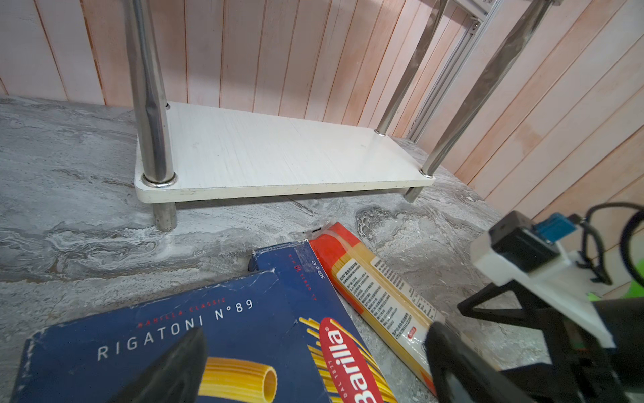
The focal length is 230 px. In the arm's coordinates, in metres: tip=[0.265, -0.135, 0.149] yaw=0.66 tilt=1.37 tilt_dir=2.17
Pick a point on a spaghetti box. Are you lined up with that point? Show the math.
Spaghetti box: pixel (343, 358)
Where the gripper would land if lowered vertically: (280, 394)
Error right in the image ≈ 0.055 m
Error up in the image ≈ 0.032 m
Image right, in the arm's axes = (cos(yaw), sin(yaw)) = (cos(0.66), sin(0.66)) = (0.790, 0.613)
Image up, in the arm's axes = (-sin(yaw), cos(yaw)) = (-0.613, 0.790)
Move = error right × image right + error up × image up = 0.055 × (0.790, 0.613) + 0.032 × (-0.613, 0.790) = (0.024, 0.059) m
New position = tip + move = (0.265, -0.135) + (0.024, 0.059) = (0.289, -0.076) m
Distance to move = √(0.024² + 0.059²) = 0.064 m
Lined up (within 0.02 m)? 0.064 ≥ 0.02, so no
